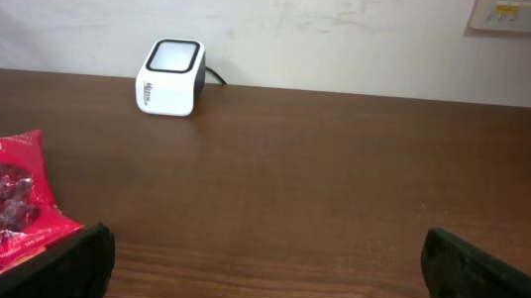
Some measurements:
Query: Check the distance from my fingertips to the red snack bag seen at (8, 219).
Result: Approximately 10 inches
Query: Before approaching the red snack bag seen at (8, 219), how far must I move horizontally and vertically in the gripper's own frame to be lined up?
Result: Left 8 inches, down 4 inches
